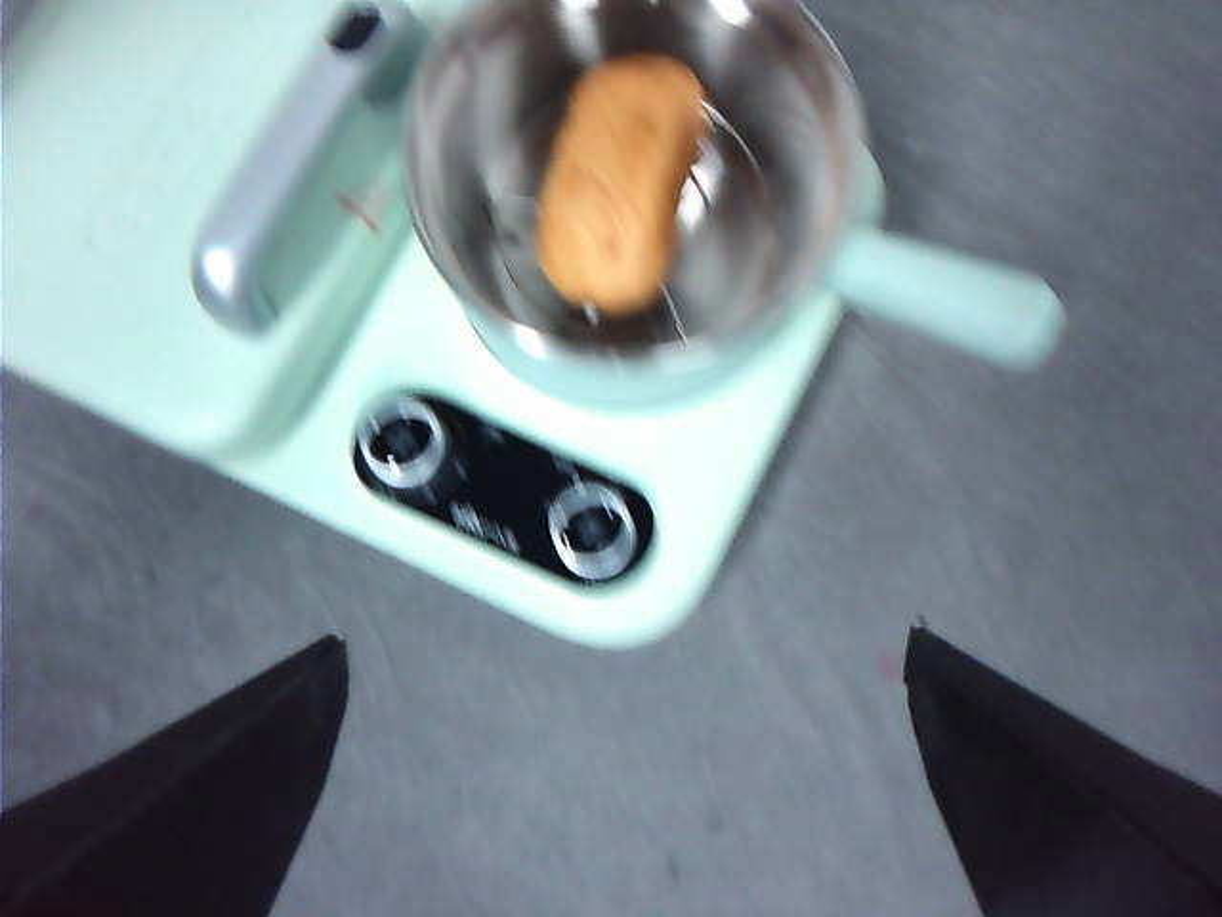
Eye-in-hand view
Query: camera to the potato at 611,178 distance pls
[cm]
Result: It's roughly 28.7 cm from the lens.
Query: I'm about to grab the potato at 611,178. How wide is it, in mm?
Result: The potato at 611,178: about 46 mm.
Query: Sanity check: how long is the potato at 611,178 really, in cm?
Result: I'd say 9.0 cm.
